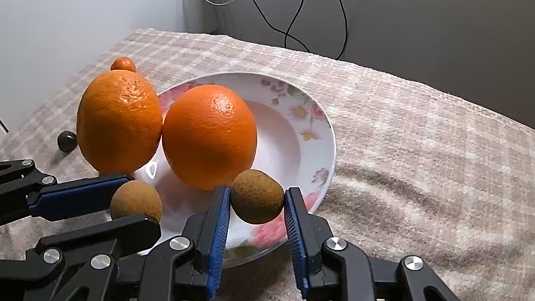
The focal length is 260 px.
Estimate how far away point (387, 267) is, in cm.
6.8
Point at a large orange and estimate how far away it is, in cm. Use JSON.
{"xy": [209, 125], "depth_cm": 15.1}
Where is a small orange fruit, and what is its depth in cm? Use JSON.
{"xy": [124, 62], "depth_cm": 31.7}
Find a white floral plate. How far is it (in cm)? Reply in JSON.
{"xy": [295, 135], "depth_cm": 19.6}
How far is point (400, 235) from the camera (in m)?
0.144
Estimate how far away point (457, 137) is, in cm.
19.3
